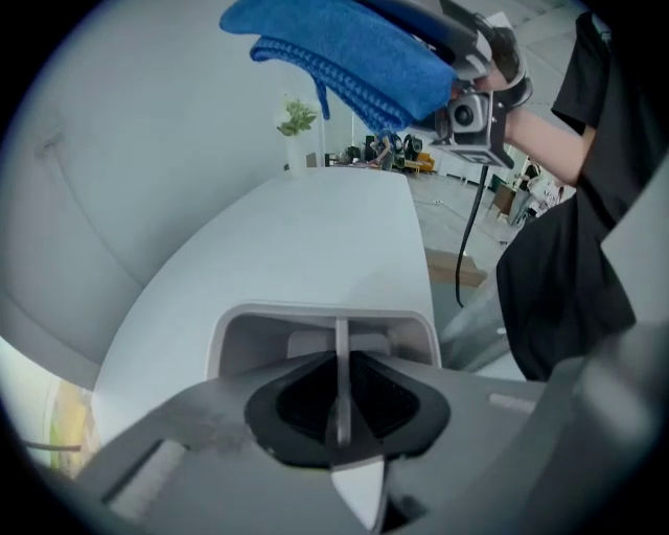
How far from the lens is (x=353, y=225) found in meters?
0.357

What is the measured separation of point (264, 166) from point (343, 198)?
0.628 m

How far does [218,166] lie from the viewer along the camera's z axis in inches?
18.79

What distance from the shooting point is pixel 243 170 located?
60.6cm

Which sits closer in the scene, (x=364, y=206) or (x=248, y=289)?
(x=248, y=289)

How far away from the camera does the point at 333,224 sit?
358 millimetres

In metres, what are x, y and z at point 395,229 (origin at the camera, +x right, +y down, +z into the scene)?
(0.131, -0.101, 0.350)

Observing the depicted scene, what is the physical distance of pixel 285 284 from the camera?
251 mm

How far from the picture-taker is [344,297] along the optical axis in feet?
0.779

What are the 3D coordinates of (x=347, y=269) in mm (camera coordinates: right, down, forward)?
(14, -6, 272)

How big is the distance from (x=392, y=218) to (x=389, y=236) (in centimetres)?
7.9

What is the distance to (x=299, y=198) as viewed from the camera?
1.487 ft

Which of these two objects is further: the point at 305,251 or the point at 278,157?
the point at 278,157

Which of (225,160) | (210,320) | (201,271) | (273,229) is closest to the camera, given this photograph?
(210,320)

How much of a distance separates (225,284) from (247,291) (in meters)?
0.053

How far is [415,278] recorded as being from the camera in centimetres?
26.1

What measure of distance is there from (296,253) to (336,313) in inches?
8.61
